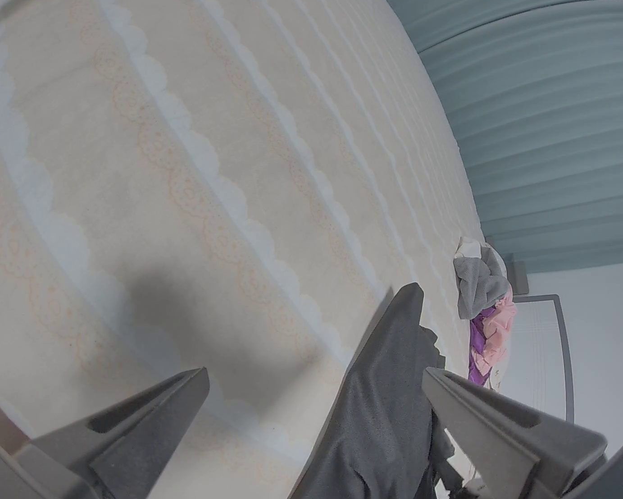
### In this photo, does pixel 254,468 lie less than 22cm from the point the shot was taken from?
yes

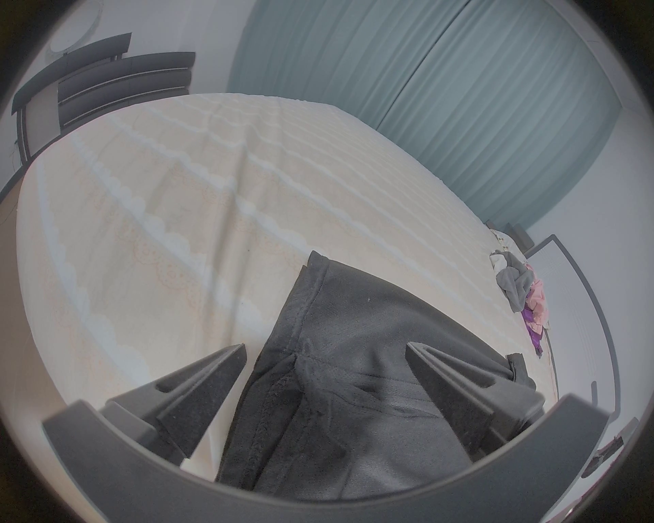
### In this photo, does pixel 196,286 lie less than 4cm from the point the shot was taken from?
no

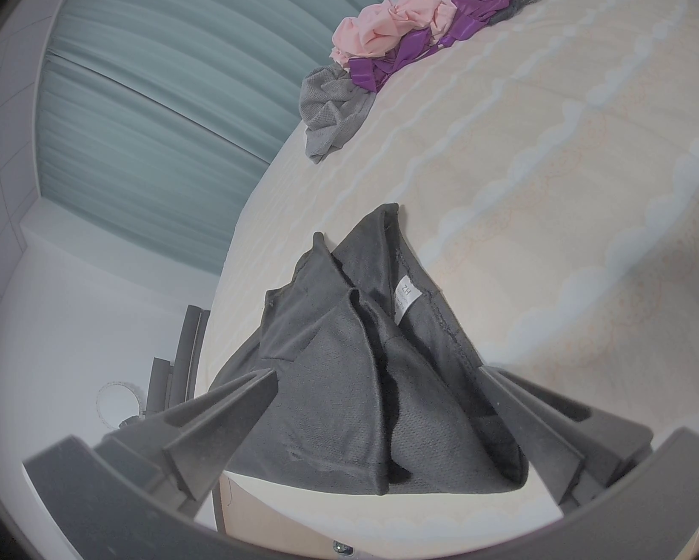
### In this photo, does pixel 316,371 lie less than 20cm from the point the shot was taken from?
yes

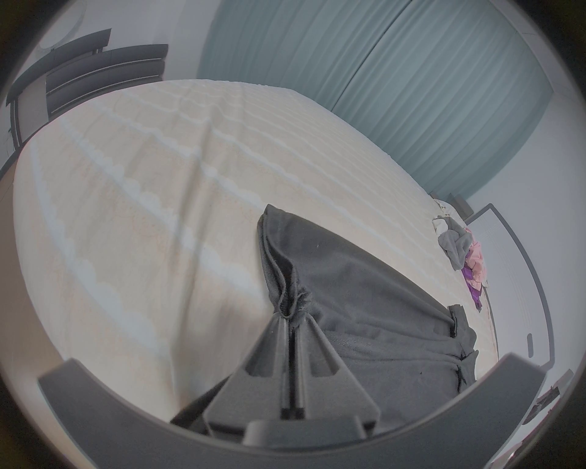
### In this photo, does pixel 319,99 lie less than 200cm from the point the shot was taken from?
yes

